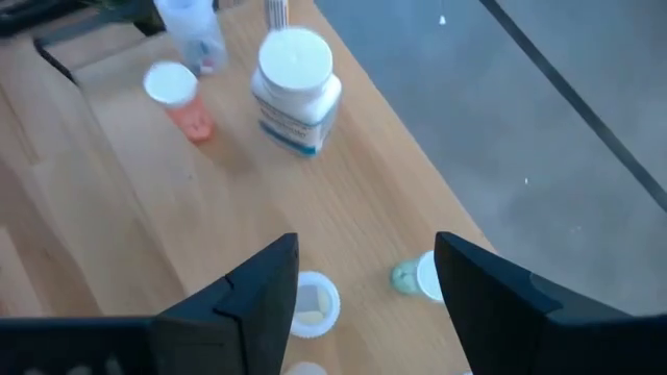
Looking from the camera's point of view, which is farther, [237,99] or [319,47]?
[237,99]

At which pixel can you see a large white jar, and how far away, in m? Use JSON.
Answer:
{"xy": [297, 88], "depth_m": 0.174}

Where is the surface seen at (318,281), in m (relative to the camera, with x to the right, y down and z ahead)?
(-0.011, 0.047, 0.171)

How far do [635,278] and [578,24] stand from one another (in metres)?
1.21

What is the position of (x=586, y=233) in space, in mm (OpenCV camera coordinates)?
(989, 181, 1354)

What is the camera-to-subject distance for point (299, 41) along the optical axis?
18.0 centimetres

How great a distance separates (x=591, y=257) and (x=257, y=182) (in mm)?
1538

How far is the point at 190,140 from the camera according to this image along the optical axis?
0.24 meters

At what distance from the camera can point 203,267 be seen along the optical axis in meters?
0.22

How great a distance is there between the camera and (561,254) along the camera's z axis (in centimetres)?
131.8

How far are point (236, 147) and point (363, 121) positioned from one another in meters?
0.10

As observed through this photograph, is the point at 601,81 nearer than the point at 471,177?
No

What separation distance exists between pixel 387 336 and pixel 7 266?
0.38m

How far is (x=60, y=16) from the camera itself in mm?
417

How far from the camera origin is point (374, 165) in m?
0.26

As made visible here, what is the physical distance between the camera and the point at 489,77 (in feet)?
4.92

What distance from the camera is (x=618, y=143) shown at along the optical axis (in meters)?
1.49

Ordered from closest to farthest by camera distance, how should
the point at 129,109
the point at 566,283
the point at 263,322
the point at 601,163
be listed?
the point at 263,322 → the point at 129,109 → the point at 566,283 → the point at 601,163
